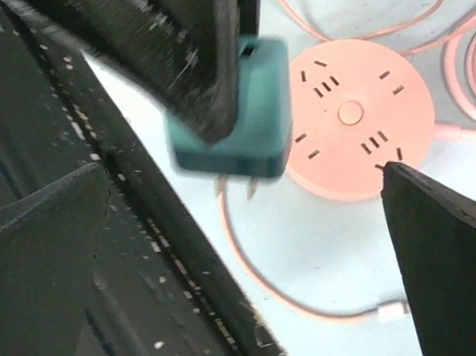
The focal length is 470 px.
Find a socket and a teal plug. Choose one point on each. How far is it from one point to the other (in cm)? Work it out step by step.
Socket: pixel (362, 101), depth ≈ 28.7 cm
Teal plug: pixel (250, 153), depth ≈ 15.5 cm
Gap across the image ≈ 7.3 cm
Depth gap = 28.7 − 15.5 = 13.2 cm
Distance = √(gap across the image² + depth gap²) = √(7.3² + 13.2²) = 15.1 cm
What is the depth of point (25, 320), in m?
0.093
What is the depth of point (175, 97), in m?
0.140
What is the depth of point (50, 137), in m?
0.333
